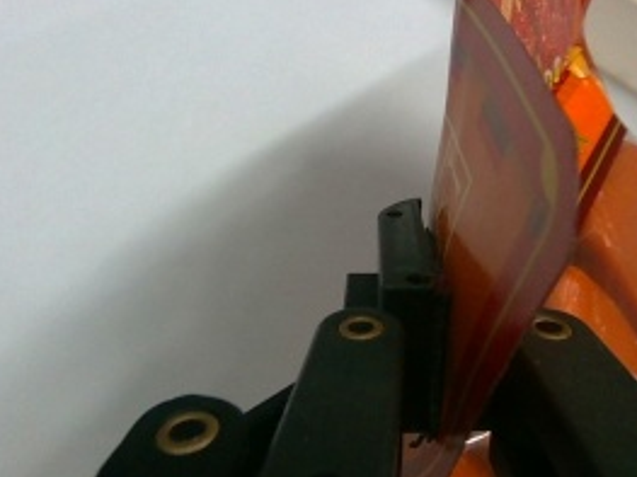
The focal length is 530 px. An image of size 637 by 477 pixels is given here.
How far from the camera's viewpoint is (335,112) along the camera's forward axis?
250 millimetres

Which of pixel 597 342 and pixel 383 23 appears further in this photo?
pixel 383 23

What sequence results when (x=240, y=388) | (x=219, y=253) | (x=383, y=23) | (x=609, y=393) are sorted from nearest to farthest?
(x=609, y=393), (x=240, y=388), (x=219, y=253), (x=383, y=23)

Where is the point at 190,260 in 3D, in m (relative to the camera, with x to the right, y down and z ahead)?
(-0.046, 0.008, 0.197)

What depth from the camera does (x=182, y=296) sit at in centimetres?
18.9

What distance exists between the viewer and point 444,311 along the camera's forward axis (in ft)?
0.268

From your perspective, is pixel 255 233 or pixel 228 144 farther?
pixel 228 144

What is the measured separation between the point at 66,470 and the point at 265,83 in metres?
0.176

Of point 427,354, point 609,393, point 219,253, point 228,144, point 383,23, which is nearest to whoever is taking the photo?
point 609,393

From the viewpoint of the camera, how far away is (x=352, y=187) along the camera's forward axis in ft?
0.745

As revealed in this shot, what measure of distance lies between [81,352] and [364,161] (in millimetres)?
134

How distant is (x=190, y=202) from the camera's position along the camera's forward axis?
0.690ft

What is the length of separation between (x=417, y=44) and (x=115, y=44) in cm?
15.6

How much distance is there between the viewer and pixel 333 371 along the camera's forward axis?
0.065 metres

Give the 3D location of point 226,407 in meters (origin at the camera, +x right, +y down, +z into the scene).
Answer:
(-0.011, 0.020, 0.064)

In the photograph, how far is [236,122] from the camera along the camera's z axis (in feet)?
0.777

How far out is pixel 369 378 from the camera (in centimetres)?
6.4

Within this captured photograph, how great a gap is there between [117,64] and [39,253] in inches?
3.92

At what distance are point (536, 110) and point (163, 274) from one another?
0.156 meters

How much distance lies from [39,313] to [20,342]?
0.41 inches

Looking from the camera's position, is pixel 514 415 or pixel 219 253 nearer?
pixel 514 415

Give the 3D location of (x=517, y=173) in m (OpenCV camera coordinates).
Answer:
(0.026, -0.008, 0.066)

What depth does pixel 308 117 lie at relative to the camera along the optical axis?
0.807 ft
